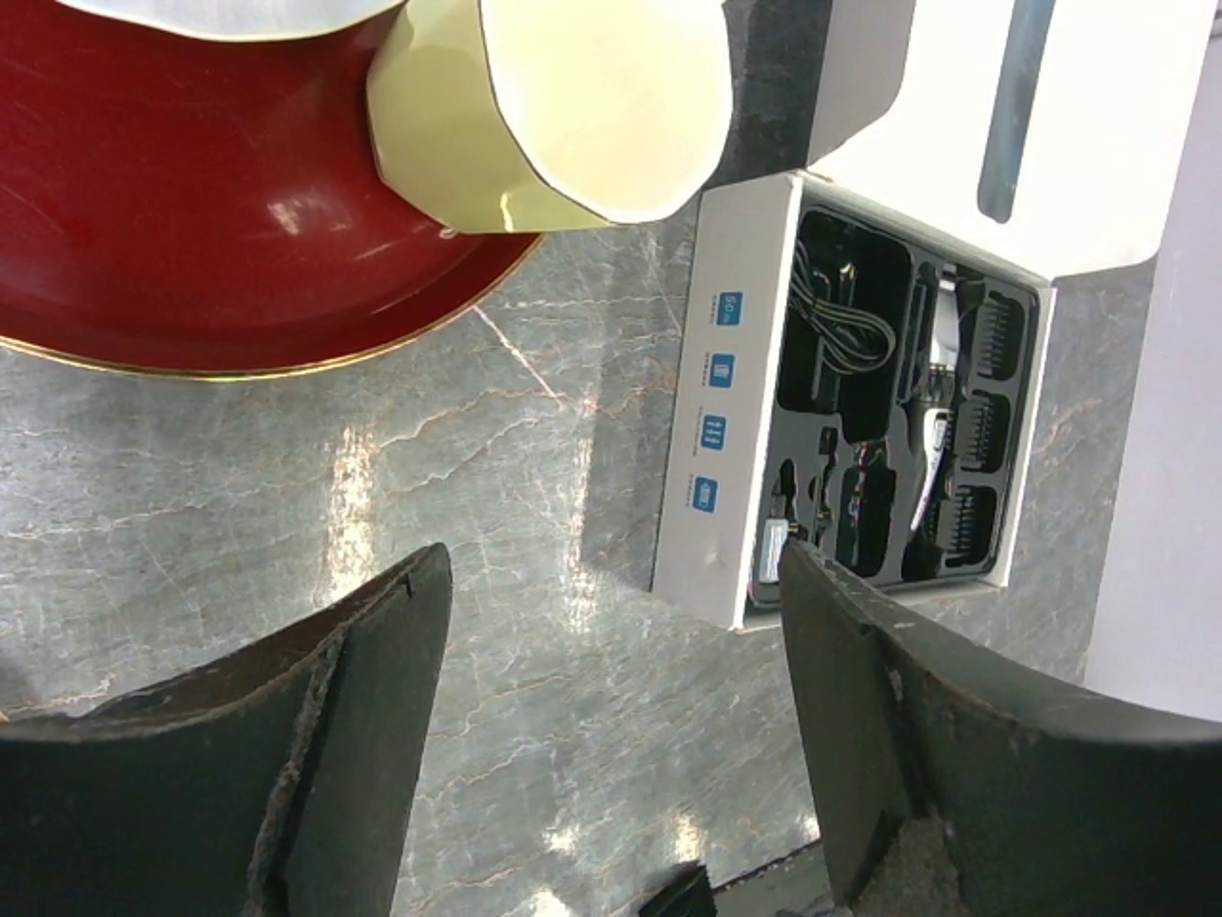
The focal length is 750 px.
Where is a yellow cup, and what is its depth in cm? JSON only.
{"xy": [527, 115], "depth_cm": 18.0}
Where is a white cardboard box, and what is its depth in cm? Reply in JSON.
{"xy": [902, 148], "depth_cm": 36.2}
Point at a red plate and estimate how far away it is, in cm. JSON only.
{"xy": [201, 224], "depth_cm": 23.8}
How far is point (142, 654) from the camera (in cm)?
25.1
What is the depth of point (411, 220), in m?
0.275
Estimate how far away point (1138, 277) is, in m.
0.732
